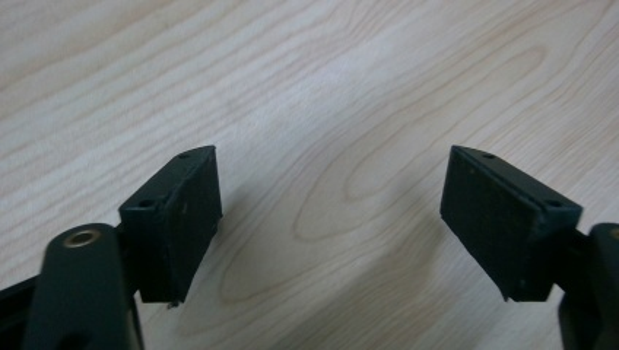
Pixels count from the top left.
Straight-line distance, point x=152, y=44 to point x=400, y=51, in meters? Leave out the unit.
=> 0.100
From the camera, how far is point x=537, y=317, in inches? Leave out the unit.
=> 3.9
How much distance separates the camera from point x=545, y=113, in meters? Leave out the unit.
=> 0.121
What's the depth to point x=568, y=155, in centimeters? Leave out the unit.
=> 11.6
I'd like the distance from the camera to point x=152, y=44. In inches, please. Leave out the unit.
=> 5.0
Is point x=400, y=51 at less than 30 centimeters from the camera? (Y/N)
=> Y
